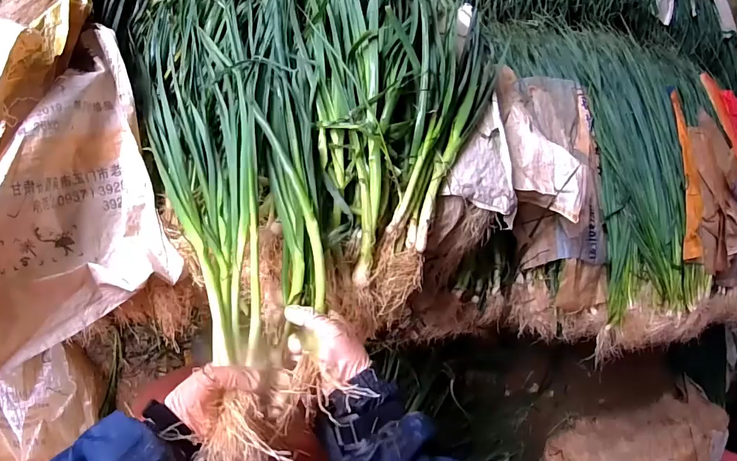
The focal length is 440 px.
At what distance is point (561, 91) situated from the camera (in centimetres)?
101.8

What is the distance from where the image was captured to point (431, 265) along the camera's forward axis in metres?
0.72

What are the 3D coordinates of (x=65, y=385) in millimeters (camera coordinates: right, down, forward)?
(-819, 432, 931)

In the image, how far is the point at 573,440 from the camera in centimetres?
143.8

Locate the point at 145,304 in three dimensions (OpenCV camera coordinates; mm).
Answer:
(-346, 115, 608)

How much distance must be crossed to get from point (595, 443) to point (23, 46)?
2.01 m

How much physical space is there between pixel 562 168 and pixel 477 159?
251 millimetres

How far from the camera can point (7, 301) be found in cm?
42.9

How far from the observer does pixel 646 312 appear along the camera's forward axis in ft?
2.97

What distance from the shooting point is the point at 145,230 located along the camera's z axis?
589mm

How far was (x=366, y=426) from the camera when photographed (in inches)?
15.04

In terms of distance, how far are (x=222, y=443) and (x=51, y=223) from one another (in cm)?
43.8

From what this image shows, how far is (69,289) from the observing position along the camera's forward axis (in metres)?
0.51

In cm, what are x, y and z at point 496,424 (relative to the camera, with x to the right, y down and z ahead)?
(48.0, 66.9, 139.0)

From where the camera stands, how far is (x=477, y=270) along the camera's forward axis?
0.90m

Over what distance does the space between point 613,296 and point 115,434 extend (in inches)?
40.33
